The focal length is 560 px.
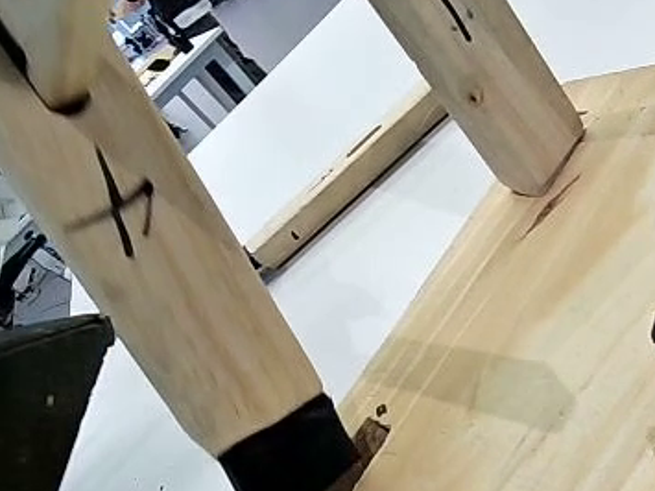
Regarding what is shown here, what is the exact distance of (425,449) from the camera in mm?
161

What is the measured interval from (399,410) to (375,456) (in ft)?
0.056

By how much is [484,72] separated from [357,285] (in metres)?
0.135

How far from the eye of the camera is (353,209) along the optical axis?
366mm

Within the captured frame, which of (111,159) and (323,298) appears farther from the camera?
(323,298)

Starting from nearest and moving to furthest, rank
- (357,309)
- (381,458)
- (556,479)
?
(556,479) → (381,458) → (357,309)

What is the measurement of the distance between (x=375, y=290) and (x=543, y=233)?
0.110 metres

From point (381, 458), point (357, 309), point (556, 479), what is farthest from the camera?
point (357, 309)

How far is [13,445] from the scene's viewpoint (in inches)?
2.86

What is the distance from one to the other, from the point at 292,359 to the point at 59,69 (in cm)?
8.7

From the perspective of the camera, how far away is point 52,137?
0.138 m

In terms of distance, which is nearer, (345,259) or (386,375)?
(386,375)

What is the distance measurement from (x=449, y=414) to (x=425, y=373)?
0.84 inches

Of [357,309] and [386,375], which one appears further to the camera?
[357,309]

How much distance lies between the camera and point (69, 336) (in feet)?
0.287

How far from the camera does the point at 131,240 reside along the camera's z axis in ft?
0.465

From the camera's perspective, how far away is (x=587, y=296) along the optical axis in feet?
0.518

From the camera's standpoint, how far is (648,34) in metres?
0.268

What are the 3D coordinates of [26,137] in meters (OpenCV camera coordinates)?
(-0.068, -0.024, 0.136)

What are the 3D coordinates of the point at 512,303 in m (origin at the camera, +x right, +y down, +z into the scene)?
(0.060, 0.019, 0.178)

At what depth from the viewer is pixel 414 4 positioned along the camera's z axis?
193 mm

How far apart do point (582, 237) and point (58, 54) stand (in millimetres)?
150

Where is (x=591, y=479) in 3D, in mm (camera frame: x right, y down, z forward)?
(60, 53, 120)
